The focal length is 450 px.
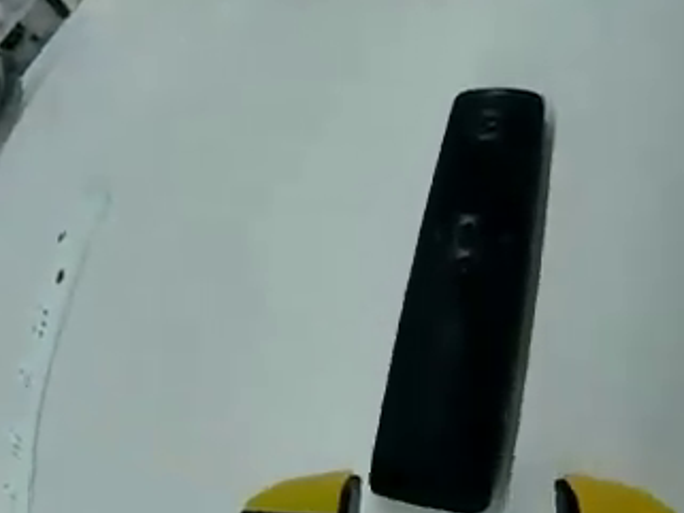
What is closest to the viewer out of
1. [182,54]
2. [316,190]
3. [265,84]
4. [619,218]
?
[619,218]

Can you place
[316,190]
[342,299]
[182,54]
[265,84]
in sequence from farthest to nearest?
1. [182,54]
2. [265,84]
3. [316,190]
4. [342,299]

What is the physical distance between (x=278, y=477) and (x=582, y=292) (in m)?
0.13

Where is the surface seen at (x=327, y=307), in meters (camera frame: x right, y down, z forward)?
(-0.006, 0.019, 0.169)

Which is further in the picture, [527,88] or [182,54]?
[182,54]

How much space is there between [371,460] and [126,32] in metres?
0.47

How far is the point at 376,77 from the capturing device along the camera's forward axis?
0.21 m

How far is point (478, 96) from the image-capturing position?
163 millimetres

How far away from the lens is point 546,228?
0.477 feet

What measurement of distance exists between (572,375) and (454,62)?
0.15 meters

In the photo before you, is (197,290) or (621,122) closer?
(621,122)

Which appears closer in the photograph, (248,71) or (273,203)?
(273,203)

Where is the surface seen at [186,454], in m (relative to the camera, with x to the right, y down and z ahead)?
(-0.071, 0.082, 0.171)

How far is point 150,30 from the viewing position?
36.8 centimetres

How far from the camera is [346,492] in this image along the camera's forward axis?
0.09 m

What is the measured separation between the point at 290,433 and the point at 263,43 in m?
0.23

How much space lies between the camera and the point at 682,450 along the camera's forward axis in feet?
0.32

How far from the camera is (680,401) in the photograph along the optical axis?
104 millimetres

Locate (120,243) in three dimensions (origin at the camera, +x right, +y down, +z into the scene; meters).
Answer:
(-0.132, -0.007, 0.242)

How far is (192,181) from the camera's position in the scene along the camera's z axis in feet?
0.76

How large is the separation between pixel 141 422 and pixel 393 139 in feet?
0.57

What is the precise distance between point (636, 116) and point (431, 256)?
10.4 centimetres

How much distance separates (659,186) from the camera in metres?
0.13
